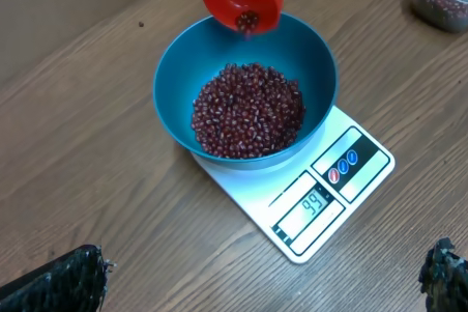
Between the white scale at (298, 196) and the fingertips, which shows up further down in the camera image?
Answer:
The fingertips.
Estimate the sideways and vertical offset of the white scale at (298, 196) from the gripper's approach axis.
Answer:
Right 3.0 cm, down 12.1 cm.
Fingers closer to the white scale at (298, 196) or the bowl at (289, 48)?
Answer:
The white scale.
